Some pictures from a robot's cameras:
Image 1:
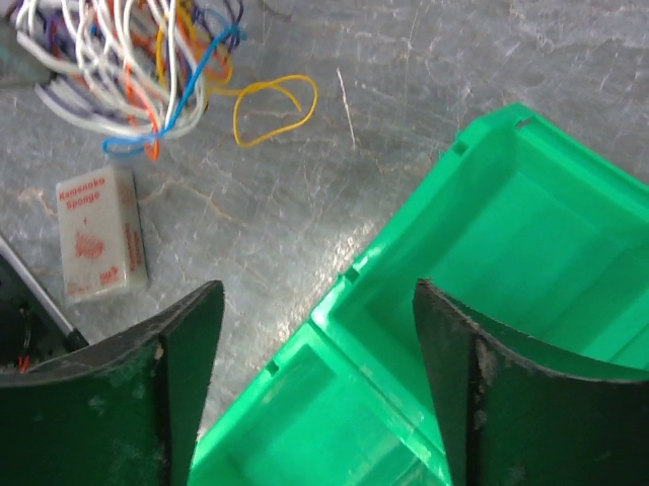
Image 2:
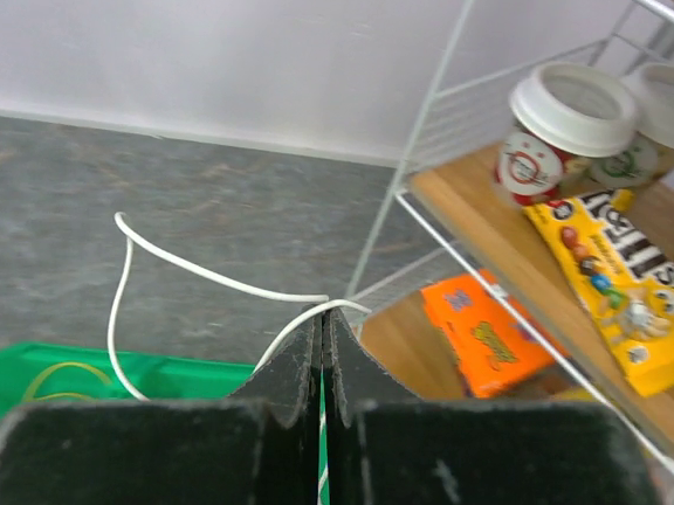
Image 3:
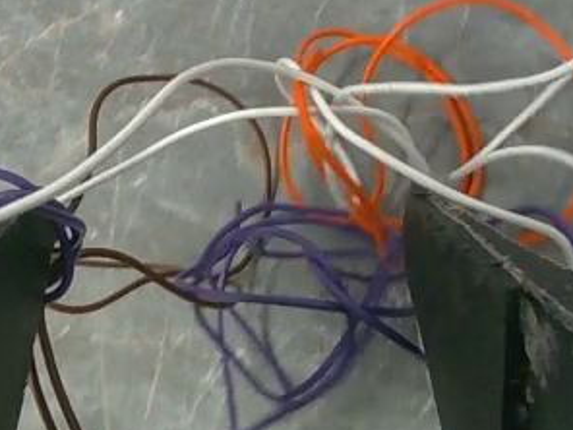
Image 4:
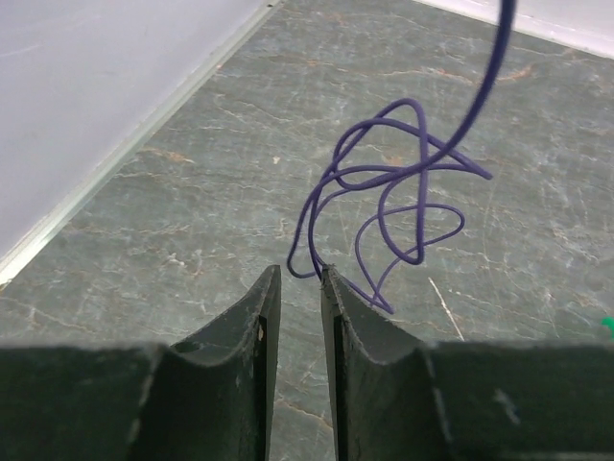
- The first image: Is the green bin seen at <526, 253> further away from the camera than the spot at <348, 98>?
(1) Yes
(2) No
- (2) No
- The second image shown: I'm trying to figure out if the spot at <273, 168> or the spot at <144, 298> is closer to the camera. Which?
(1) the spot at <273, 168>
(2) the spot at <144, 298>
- (2) the spot at <144, 298>
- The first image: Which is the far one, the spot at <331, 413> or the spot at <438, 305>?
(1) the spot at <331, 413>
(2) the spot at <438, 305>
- (1) the spot at <331, 413>
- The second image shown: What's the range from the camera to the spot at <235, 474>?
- 0.031 metres
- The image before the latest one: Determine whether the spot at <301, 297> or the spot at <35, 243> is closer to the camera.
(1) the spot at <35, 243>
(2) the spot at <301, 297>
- (1) the spot at <35, 243>
